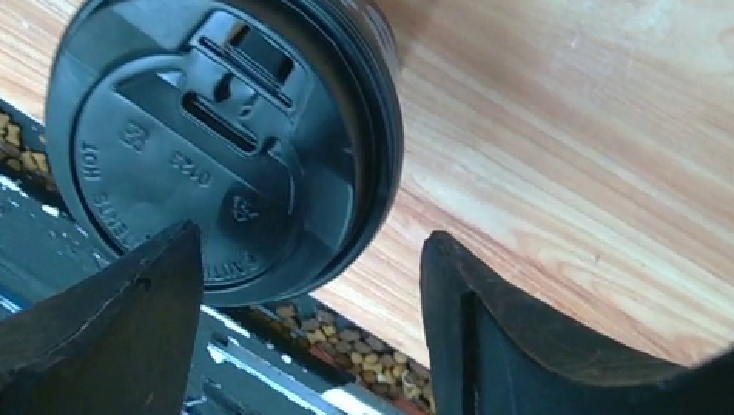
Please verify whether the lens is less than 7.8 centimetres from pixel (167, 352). No
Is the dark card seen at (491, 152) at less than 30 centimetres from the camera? Not in this picture
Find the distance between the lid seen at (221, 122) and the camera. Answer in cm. 14.4 centimetres
